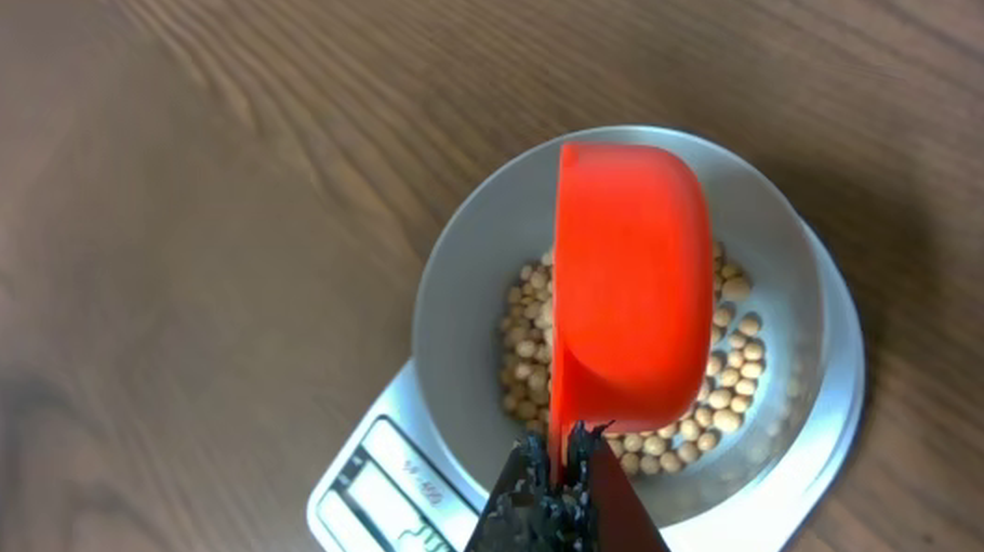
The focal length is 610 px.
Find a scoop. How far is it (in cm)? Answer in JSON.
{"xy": [633, 253], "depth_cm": 10.4}
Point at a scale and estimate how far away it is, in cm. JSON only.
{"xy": [397, 500], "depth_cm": 24.4}
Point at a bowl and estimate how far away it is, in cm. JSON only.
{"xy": [497, 235], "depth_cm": 20.9}
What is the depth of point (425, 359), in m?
0.188
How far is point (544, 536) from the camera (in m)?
0.069
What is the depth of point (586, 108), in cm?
29.2
